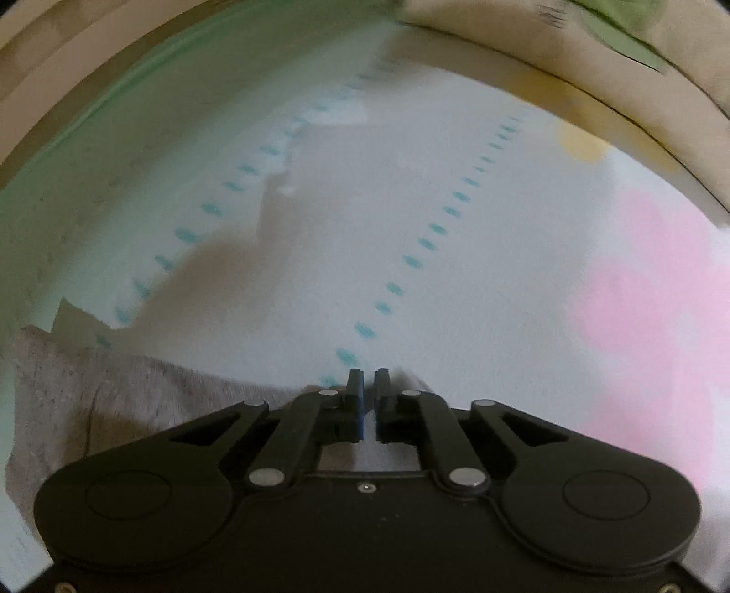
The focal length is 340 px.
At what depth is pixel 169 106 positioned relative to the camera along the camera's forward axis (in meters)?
0.306

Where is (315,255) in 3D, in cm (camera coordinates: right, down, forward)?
(-3.9, -3.1, 22.1)

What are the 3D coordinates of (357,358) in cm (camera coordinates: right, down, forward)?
(-0.9, 3.2, 19.3)

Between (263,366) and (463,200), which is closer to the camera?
(263,366)

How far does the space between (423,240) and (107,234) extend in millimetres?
275

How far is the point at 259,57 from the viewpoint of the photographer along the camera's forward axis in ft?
1.117

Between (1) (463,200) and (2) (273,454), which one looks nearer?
(2) (273,454)

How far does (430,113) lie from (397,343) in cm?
22.4

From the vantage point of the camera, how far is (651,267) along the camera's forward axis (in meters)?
0.218

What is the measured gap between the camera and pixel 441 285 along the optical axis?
0.211m

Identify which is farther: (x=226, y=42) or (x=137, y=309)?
(x=226, y=42)

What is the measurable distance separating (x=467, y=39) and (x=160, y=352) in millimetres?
506

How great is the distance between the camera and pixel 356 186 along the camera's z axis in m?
0.244

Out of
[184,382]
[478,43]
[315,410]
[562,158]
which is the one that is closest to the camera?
[315,410]

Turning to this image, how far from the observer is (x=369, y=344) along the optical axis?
0.197 meters

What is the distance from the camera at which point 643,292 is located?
20.9 centimetres

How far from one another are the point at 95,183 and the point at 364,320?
338 mm

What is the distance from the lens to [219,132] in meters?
0.277

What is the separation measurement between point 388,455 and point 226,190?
8.95 inches

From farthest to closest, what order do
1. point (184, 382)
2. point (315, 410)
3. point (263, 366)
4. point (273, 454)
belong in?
point (263, 366)
point (184, 382)
point (315, 410)
point (273, 454)

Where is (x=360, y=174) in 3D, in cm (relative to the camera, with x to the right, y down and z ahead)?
(-1.0, -9.9, 24.9)

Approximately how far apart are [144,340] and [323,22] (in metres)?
0.499

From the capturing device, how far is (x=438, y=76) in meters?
0.314
